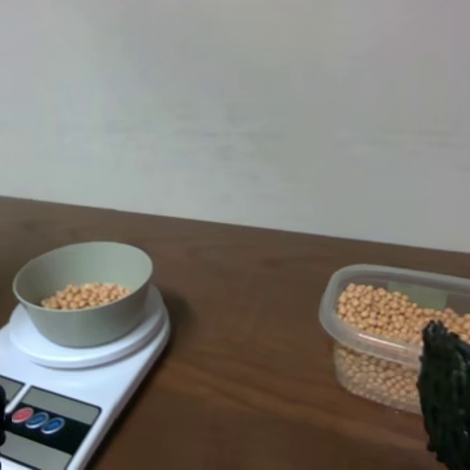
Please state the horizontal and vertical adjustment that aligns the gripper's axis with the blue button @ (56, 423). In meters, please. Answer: 0.101 to the left, 0.179 down
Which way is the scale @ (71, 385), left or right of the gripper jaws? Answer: left
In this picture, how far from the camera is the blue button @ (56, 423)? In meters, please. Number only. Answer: 0.303
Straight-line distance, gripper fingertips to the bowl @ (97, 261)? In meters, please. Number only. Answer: 0.343
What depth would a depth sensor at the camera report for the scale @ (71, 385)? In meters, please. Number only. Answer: 0.331
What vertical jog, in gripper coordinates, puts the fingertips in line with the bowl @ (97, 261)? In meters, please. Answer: 0.131 down
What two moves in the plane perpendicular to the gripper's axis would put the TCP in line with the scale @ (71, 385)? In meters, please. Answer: 0.099 to the left, 0.175 down
